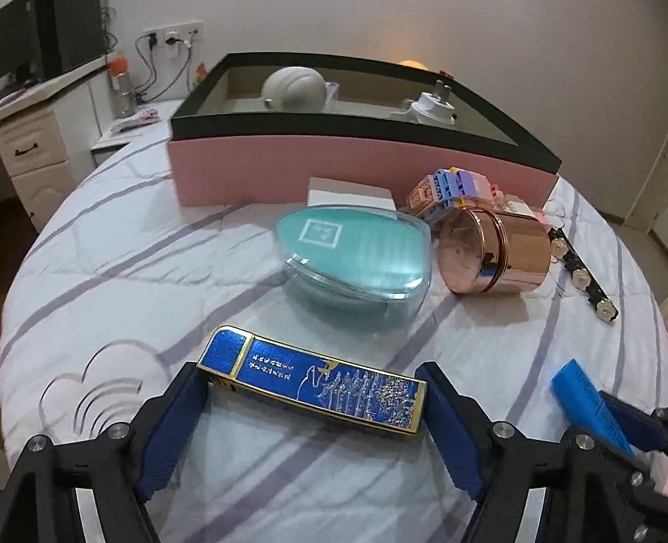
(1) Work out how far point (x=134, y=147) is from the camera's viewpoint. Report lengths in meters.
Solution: Around 0.227 meters.
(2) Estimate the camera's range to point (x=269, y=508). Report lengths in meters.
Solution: I'd estimate 0.080 meters.
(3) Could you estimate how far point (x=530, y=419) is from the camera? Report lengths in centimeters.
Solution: The depth is 11.1 centimeters.
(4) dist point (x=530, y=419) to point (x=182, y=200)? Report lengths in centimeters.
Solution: 22.2 centimeters or so.
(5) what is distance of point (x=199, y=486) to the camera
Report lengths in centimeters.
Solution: The camera is 8.0 centimeters from point (x=199, y=486).
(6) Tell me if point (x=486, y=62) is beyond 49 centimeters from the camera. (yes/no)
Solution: yes
